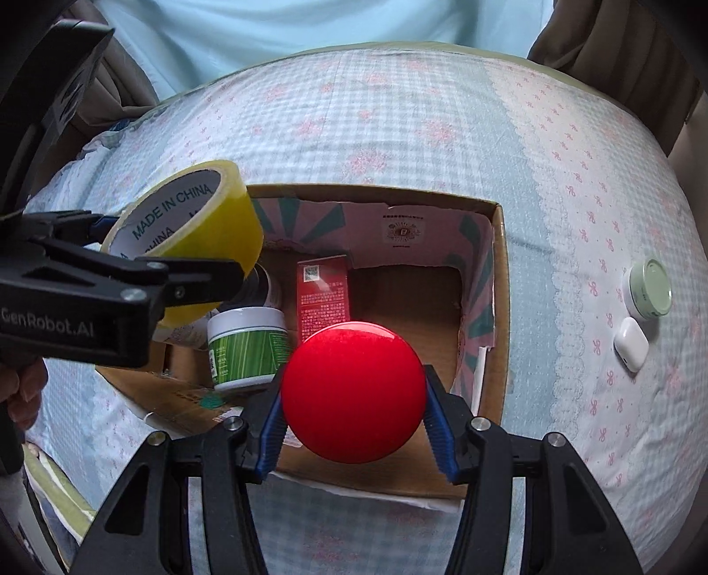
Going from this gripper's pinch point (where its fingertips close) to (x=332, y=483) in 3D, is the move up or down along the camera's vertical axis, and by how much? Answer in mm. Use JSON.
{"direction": "down", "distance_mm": 54}

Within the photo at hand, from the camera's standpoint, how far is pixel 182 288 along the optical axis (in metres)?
0.079

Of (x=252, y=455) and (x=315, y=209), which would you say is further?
(x=315, y=209)

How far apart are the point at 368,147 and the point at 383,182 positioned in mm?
58

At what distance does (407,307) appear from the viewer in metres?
0.226

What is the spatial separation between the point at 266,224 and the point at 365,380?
0.170 meters

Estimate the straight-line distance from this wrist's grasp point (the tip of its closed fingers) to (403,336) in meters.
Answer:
0.100

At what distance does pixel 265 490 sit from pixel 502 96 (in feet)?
1.936

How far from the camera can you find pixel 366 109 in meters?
0.302

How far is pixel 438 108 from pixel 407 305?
0.282 m

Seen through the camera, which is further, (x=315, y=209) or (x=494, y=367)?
(x=315, y=209)

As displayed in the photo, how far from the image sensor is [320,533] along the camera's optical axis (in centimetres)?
18.4

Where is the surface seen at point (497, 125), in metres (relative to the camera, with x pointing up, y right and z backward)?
(0.235, 0.189, -0.265)

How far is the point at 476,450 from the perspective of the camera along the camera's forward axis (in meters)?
0.064

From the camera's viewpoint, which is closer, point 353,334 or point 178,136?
point 353,334

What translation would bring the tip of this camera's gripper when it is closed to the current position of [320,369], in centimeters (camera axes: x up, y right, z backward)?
(1.4, -1.2, 4.0)

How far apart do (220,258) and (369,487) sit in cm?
12.7

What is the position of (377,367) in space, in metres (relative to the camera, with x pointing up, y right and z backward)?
(-0.021, 0.008, -0.088)

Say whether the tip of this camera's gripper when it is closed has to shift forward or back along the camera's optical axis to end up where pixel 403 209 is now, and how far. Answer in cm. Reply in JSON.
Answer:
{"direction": "forward", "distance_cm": 3.0}

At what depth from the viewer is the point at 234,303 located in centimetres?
20.1

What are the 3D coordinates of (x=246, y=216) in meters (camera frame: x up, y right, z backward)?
(0.040, -0.050, -0.113)

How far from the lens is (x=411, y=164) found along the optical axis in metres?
0.265

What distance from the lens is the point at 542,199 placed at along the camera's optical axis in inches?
9.10

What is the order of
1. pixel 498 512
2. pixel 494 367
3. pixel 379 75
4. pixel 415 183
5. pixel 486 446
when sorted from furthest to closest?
pixel 379 75 > pixel 415 183 > pixel 494 367 > pixel 486 446 > pixel 498 512

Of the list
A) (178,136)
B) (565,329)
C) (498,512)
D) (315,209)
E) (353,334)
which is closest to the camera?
(498,512)

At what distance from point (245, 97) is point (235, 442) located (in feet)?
1.783

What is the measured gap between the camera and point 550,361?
198mm
